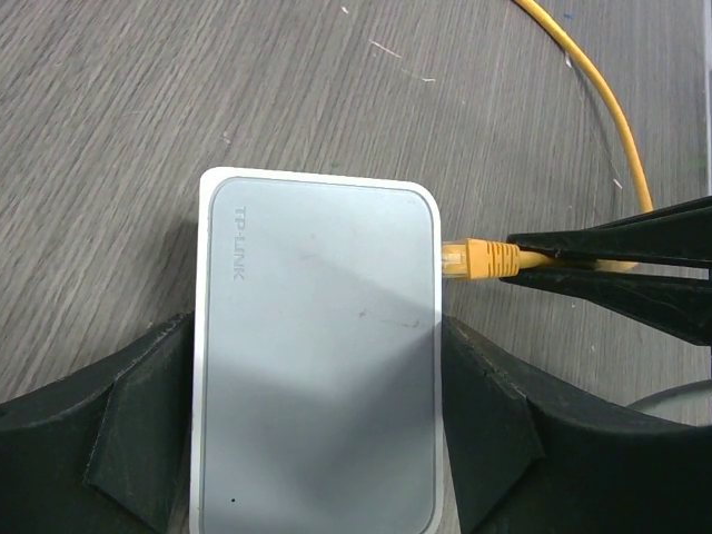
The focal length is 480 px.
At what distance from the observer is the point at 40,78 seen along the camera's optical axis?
0.468ft

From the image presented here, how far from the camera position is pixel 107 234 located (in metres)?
0.143

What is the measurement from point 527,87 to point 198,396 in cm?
24.9

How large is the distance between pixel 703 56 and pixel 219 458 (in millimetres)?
494

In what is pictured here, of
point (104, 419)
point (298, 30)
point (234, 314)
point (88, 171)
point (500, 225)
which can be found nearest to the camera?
point (104, 419)

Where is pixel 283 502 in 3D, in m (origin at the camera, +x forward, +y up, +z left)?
(0.118, -0.059, 0.018)

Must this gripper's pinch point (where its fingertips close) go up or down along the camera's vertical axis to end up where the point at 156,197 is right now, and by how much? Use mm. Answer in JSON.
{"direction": "up", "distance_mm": 42}

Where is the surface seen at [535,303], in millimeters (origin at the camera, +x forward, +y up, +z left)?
(237, -17, -86)

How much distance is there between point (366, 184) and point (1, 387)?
11.2 cm

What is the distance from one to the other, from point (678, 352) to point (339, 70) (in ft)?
0.823

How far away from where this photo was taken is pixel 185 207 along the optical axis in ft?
0.517

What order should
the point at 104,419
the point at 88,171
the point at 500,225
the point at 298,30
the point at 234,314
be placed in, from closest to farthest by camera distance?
the point at 104,419 < the point at 234,314 < the point at 88,171 < the point at 298,30 < the point at 500,225

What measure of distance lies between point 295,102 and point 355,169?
3.6 centimetres

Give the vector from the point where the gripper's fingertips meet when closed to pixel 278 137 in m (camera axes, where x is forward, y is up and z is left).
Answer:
(0.035, 0.069, 0.017)

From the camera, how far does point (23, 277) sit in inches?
5.04

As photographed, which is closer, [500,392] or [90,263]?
[500,392]

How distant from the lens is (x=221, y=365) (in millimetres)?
117

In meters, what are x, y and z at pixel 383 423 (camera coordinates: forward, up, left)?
(0.127, -0.041, -0.007)

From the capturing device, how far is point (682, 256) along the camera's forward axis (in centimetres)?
14.0

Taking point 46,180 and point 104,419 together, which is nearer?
point 104,419

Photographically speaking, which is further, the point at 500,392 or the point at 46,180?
the point at 46,180

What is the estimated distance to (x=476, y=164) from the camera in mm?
239

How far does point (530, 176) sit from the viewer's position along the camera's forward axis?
25.8 cm

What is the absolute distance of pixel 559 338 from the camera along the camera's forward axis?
0.785ft

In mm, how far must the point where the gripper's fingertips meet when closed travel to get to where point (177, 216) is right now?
59

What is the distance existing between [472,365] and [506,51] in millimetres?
228

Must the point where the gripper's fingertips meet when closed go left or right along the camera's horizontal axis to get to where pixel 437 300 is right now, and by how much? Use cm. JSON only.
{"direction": "right", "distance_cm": 3.6}
